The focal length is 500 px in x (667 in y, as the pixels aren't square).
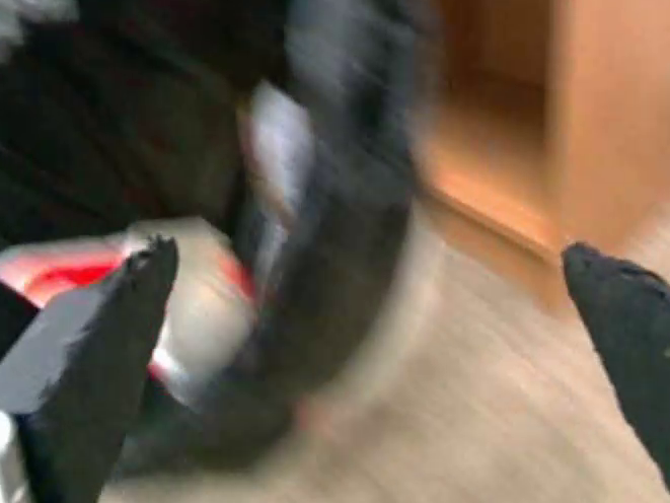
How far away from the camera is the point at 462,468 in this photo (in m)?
0.44

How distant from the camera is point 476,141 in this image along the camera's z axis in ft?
2.21

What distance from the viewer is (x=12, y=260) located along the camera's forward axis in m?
0.31

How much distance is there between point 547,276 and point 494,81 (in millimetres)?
316

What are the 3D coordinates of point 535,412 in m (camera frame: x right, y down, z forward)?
(0.188, 0.113, 0.460)

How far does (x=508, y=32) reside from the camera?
834mm

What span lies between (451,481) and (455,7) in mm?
687

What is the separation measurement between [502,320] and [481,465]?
5.90 inches

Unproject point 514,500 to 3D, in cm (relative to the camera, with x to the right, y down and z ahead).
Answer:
(15.0, 15.6, 40.9)

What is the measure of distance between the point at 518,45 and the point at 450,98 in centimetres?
15.3

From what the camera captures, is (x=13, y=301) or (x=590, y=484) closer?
(x=13, y=301)

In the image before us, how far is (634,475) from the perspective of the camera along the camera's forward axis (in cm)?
40.3

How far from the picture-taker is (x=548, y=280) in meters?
0.57

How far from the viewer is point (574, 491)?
40.4cm

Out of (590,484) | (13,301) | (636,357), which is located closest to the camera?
(636,357)

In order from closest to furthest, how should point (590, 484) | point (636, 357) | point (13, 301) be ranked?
point (636, 357) < point (13, 301) < point (590, 484)

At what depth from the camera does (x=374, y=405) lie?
1.642 ft

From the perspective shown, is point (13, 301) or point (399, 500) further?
point (399, 500)

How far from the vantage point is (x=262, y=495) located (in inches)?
17.94

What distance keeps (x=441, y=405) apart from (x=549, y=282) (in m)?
0.18

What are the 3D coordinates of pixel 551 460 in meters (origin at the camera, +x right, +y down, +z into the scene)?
(0.189, 0.137, 0.426)

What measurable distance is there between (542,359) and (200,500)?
0.35 m
